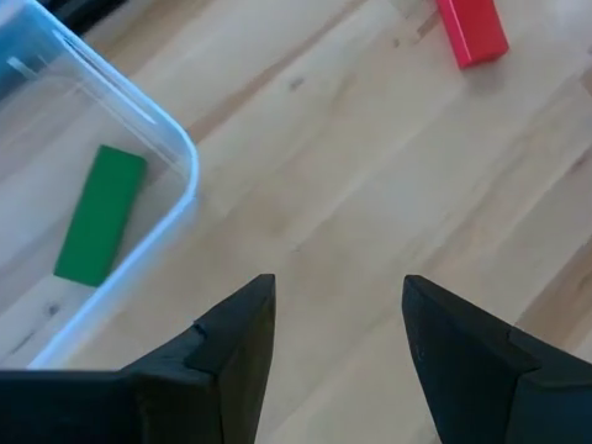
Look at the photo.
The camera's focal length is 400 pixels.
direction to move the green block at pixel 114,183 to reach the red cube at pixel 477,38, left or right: right
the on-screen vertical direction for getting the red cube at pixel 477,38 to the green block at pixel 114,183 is down
